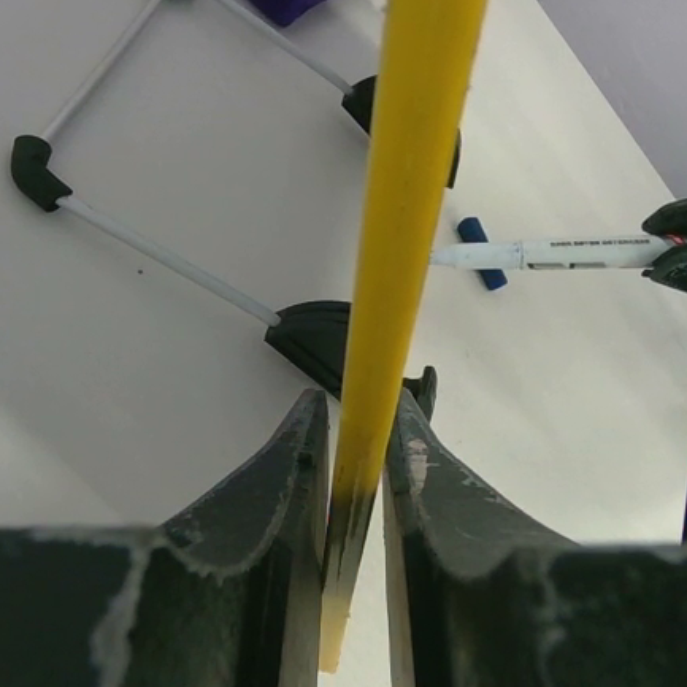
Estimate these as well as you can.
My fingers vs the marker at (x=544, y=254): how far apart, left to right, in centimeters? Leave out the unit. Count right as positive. 6.0
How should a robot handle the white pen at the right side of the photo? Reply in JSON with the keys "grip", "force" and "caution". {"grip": "hold it across the barrel, away from the tip", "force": "gentle but firm", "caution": "keep the tip from touching the surface, as it may leave a mark"}
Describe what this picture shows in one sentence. A gripper holds a long yellow stick above a white surface, with a white frame that has black fittings, a small dark blue cylinder, and a white pen held by dark fingers at the right.
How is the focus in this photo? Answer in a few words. Slightly soft, blurrier up close
